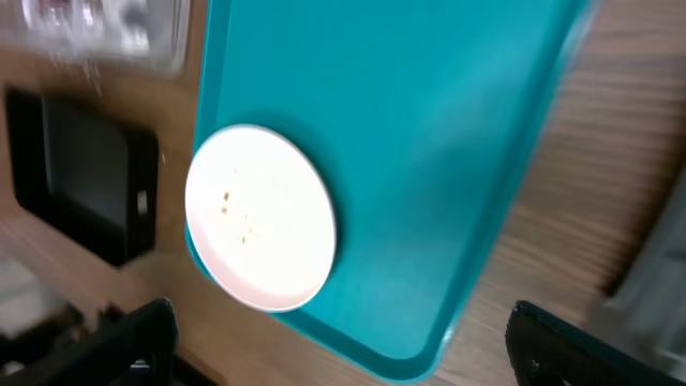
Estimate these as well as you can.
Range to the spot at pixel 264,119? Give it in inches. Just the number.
13.3

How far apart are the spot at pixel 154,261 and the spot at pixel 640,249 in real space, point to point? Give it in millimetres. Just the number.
510

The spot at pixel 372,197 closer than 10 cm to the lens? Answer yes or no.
no

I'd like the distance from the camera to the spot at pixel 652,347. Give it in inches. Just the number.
7.2

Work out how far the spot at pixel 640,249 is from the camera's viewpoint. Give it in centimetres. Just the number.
22.4

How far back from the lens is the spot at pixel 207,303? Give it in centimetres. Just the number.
43.3

